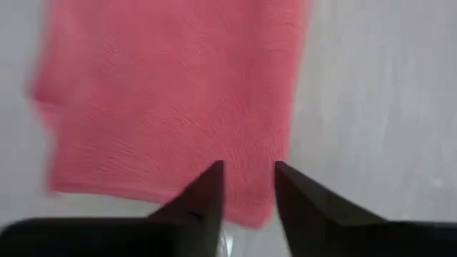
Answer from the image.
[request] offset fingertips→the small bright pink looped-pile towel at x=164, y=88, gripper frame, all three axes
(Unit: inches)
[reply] 2.1 to the left, then 1.1 up, then 2.1 forward
